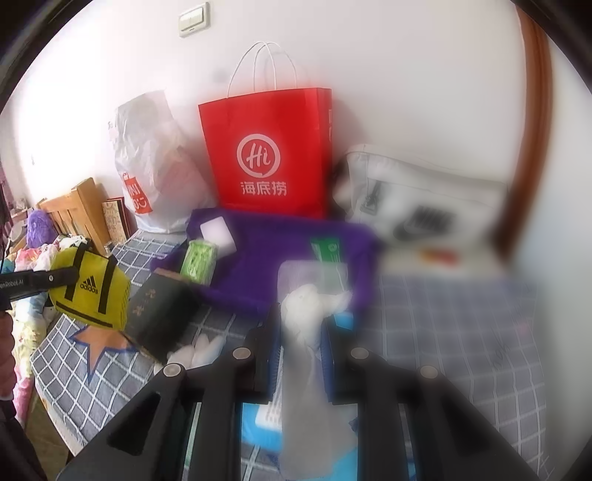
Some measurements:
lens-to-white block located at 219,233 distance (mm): 402
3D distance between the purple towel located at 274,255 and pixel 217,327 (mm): 161
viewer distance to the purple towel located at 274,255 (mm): 400
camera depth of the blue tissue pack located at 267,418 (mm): 158
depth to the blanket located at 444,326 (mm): 272
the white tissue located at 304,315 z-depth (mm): 110
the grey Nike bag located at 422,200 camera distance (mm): 341
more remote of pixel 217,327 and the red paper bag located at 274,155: red paper bag located at 274,155
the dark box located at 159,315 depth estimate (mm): 243
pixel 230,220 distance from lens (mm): 462
